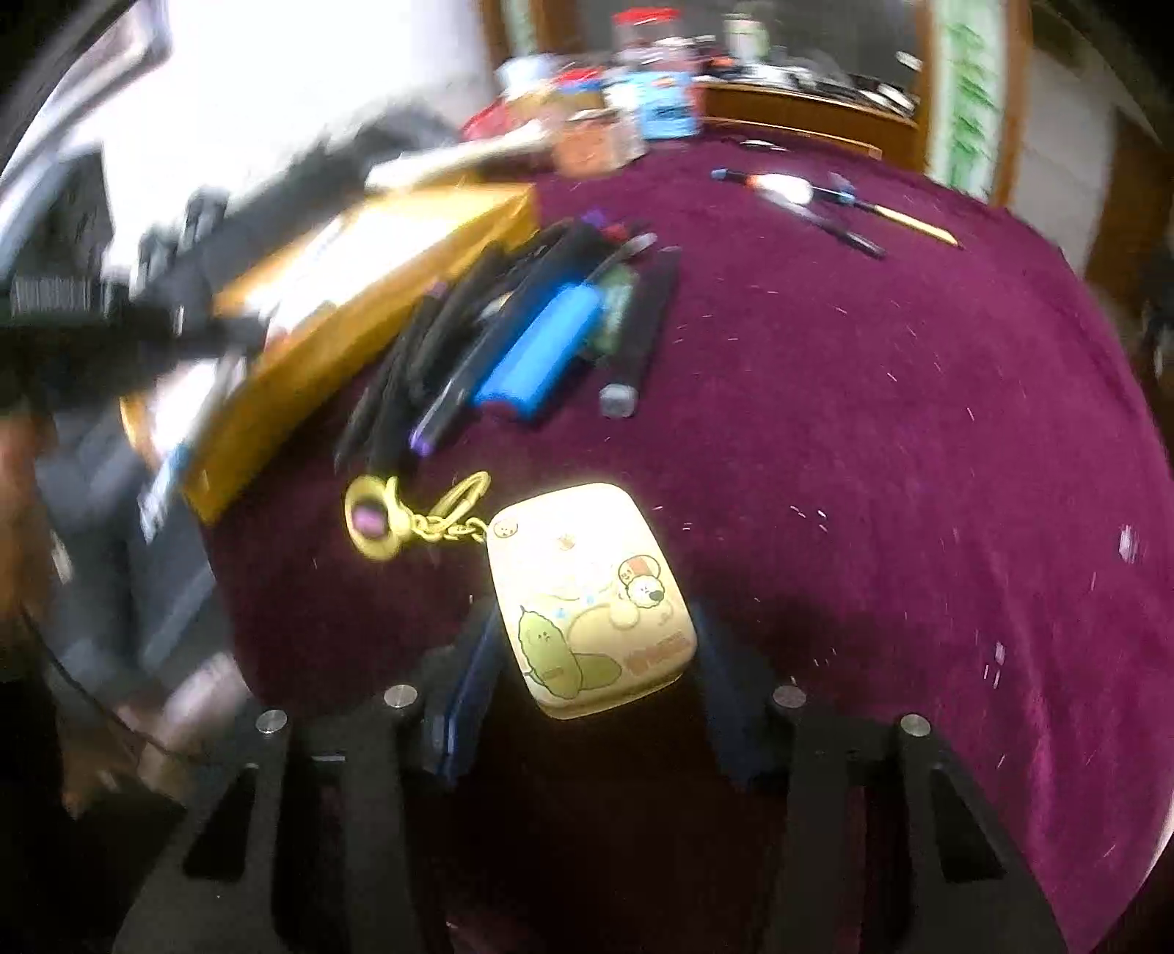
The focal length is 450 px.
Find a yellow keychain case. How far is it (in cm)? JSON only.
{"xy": [591, 595], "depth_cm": 10.5}
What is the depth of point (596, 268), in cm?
22.0
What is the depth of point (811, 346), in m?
0.200
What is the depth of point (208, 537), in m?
0.167
